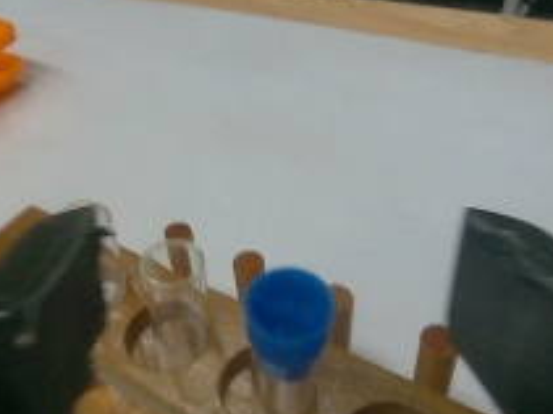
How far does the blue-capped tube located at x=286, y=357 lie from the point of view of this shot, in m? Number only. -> 0.103
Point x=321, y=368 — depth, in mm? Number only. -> 133
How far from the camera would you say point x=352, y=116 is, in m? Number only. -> 0.356
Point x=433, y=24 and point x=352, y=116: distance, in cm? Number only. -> 16.7
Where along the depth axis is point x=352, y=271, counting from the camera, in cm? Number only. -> 26.7
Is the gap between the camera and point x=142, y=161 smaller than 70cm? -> Yes.
